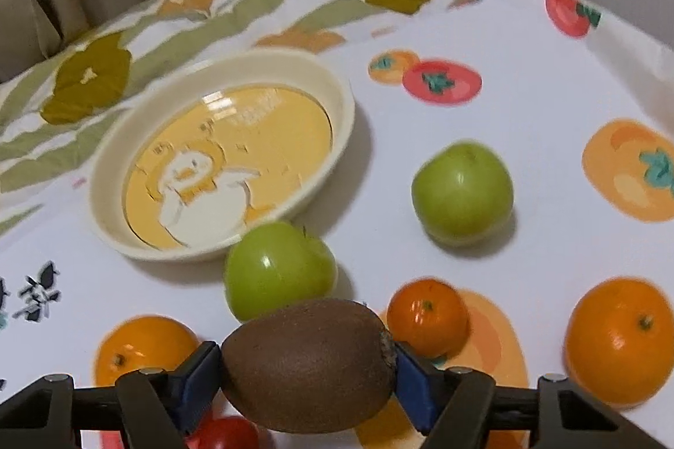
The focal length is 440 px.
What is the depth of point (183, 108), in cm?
34.4
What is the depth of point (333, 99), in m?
0.283
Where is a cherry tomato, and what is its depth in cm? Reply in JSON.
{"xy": [229, 445], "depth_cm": 17.4}
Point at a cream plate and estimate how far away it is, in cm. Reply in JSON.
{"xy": [104, 204], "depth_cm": 28.6}
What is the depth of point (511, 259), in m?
0.212
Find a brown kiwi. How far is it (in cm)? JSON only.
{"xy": [309, 367], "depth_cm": 12.0}
